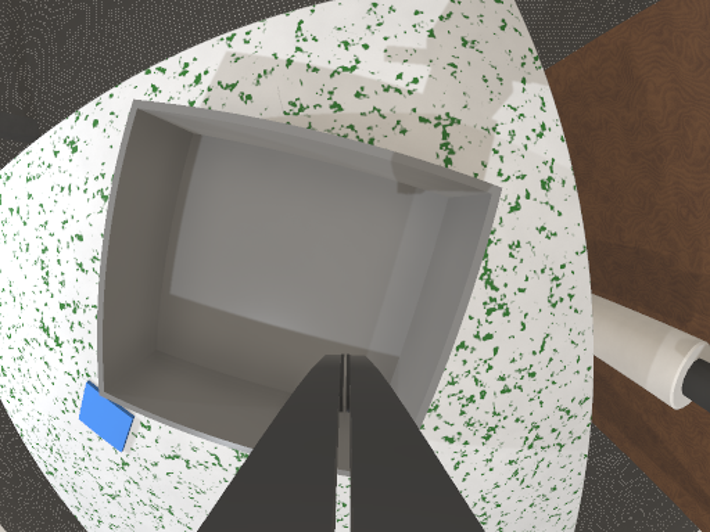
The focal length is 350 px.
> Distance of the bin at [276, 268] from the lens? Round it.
Estimated at 10 inches.
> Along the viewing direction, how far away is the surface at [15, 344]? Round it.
I'd say 10 inches.
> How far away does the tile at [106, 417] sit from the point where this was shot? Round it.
About 10 inches from the camera.
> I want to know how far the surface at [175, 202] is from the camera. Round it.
That's 9 inches.
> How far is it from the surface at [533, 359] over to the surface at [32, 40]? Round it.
~88 inches
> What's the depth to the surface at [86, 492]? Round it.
Close to 11 inches.
